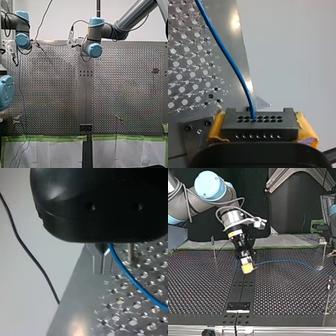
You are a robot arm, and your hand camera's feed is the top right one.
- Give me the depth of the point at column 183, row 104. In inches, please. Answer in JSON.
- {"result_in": 12.9}
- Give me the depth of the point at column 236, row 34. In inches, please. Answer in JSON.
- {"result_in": 13.9}
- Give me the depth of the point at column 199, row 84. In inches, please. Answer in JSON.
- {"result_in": 13.2}
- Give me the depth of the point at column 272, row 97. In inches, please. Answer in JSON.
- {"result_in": 16.4}
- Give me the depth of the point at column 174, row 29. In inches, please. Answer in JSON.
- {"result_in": 12.8}
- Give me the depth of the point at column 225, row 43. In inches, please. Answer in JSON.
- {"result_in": 13.7}
